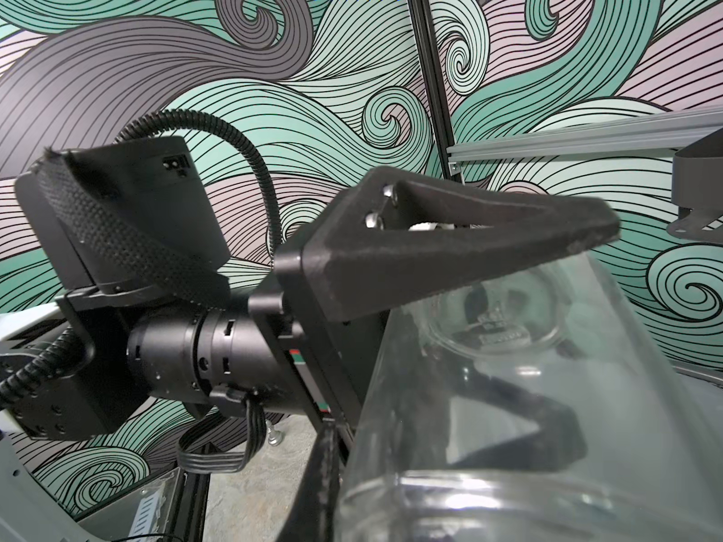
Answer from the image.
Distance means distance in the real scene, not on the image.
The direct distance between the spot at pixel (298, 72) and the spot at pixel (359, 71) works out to 127 mm.
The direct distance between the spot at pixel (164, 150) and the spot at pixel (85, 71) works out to 555 mm.
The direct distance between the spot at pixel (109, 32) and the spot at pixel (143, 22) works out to 52 mm.
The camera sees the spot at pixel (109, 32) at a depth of 478 mm.
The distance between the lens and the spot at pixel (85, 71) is 479 mm.
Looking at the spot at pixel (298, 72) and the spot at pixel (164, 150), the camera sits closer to the spot at pixel (164, 150).
